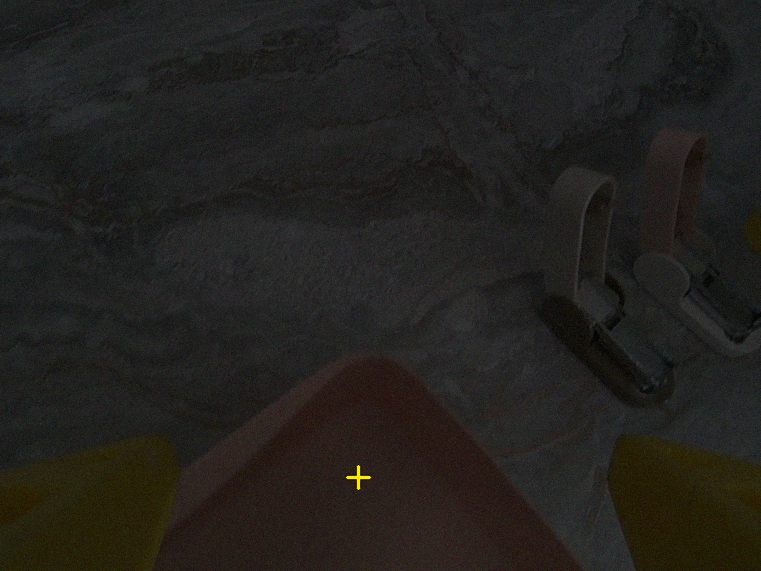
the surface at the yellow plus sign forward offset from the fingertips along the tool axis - 2.5 in
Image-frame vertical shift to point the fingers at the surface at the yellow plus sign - Down
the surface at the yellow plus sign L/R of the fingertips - Left
